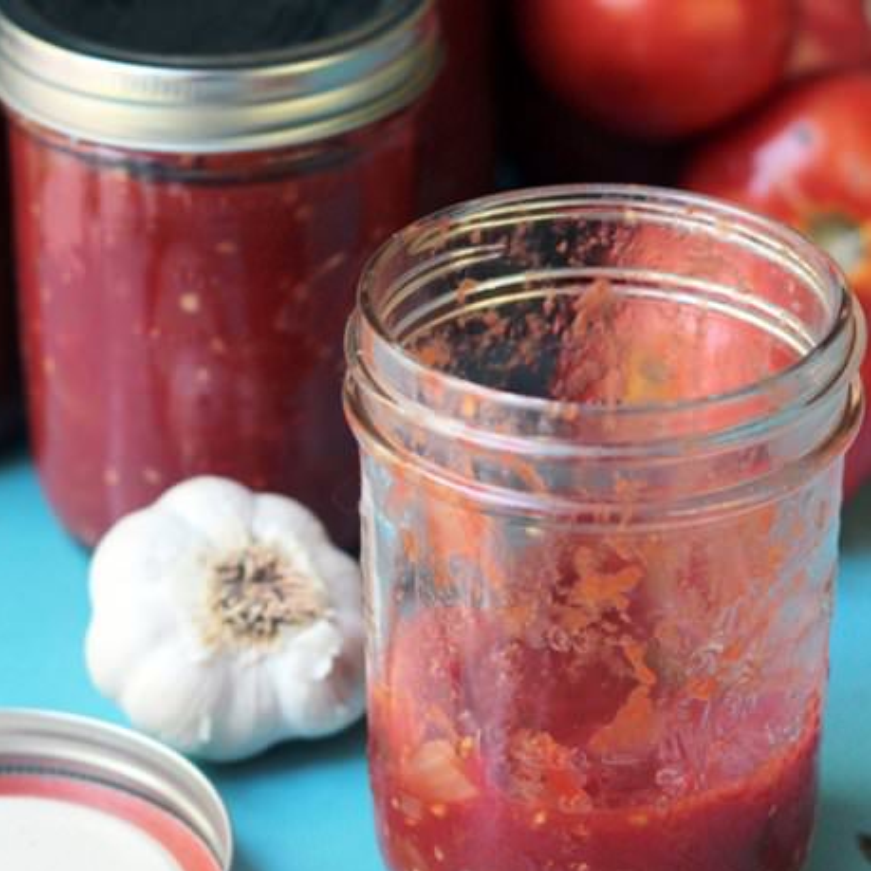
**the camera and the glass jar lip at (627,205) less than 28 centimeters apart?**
No

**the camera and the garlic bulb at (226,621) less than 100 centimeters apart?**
Yes

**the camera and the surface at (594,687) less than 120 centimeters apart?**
Yes

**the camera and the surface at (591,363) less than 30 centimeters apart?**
No

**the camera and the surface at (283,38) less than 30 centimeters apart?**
No

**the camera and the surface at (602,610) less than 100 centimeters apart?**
Yes

